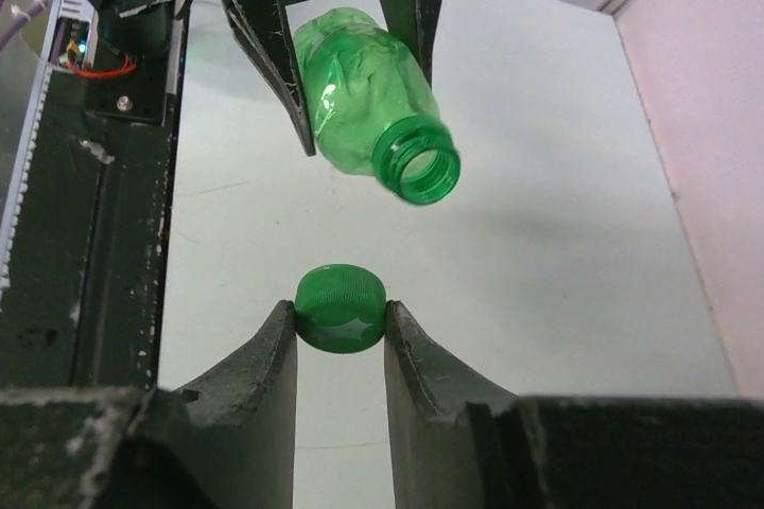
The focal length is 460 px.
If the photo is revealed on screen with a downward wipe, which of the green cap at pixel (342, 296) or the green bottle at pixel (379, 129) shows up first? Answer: The green bottle.
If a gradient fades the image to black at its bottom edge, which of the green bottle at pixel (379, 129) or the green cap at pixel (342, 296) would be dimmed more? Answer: The green cap.
